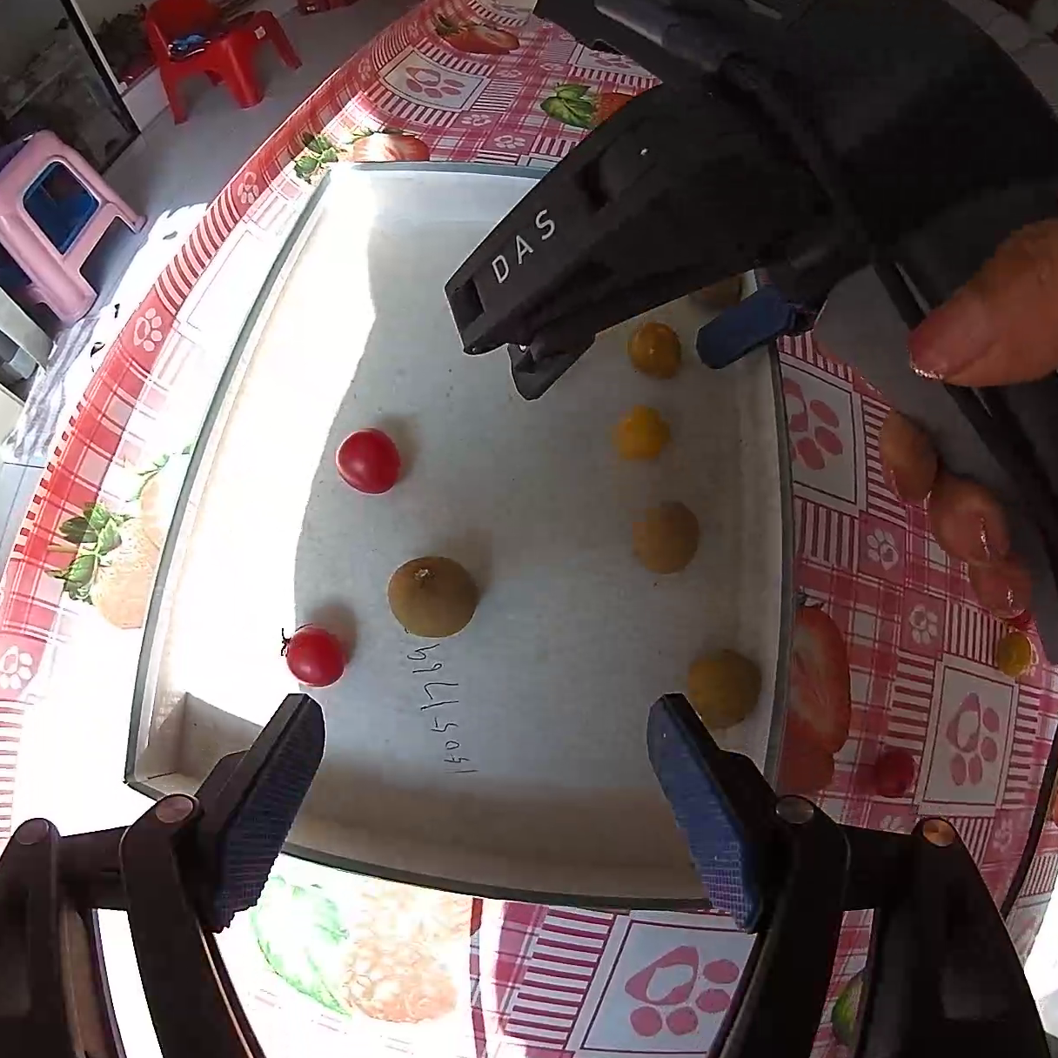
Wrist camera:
[request] the brownish-yellow round fruit at x=433, y=595 how wide
Use inches. Use a full sentence.
[reply] To fit around the brownish-yellow round fruit at x=433, y=595, the fingers should spread 1.1 inches.
[request] The red tomato at x=371, y=462: how wide, in inches? Use a full sentence.
[reply] The breadth of the red tomato at x=371, y=462 is about 0.9 inches.
[request] Pick the farther one: the brownish-yellow round fruit at x=433, y=595 or the white tray. Use a full sentence.
[reply] Comparing the white tray and the brownish-yellow round fruit at x=433, y=595, the more distant object is the white tray.
[request] Could you tell me how far apart the red tomato at x=371, y=462 and the brownish-yellow round fruit at x=433, y=595 really are, in inches? Use a full sentence.
[reply] The Euclidean distance from the red tomato at x=371, y=462 to the brownish-yellow round fruit at x=433, y=595 measures 2.1 inches.
[request] Can you measure the yellow tomato at x=655, y=348 to the white tray at x=520, y=489, in inches? Use a full sentence.
[reply] From the yellow tomato at x=655, y=348 to the white tray at x=520, y=489 it is 3.1 inches.
[request] Estimate the camera's range to the red tomato at x=371, y=462. Use inches. Use a full sentence.
[reply] Judging by eye, the red tomato at x=371, y=462 is 7.2 inches from the camera.
